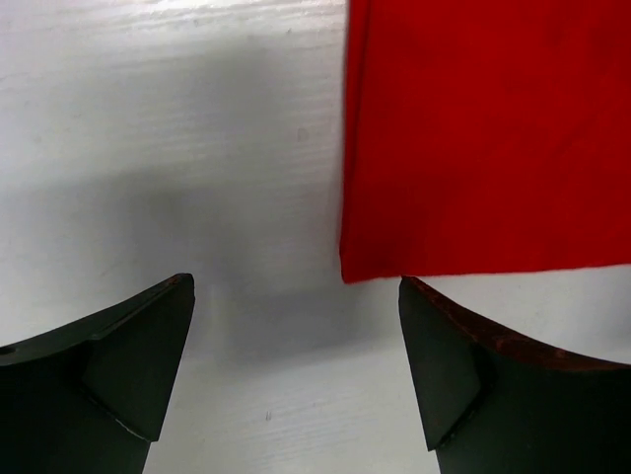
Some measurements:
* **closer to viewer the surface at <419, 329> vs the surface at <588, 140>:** surface at <419, 329>
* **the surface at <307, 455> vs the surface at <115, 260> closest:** surface at <115, 260>
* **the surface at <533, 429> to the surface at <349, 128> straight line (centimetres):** 11
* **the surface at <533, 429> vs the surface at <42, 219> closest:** surface at <533, 429>
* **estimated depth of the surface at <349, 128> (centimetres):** 15
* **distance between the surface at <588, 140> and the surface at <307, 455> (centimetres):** 22
